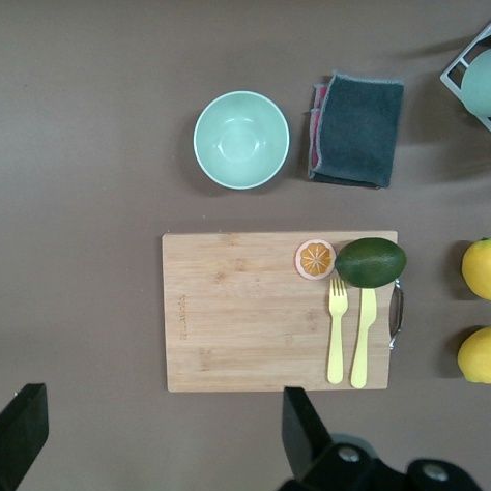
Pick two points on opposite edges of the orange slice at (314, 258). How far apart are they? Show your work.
Actual span ≈ 5.6 cm
Opposite edges: (314, 239), (314, 279)
Span in the image = 279 − 239 = 40 px
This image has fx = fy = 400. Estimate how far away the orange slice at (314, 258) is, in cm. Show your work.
Depth = focal length × actual span / span in the image = 400 × 5.6 / 40 = 56.0 cm
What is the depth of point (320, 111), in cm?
53.0
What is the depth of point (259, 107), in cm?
50.5
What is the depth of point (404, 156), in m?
0.552
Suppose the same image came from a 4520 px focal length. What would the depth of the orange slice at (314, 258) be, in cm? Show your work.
Depth = focal length × actual span / span in the image = 4520 × 5.6 / 40 = 632.8 cm
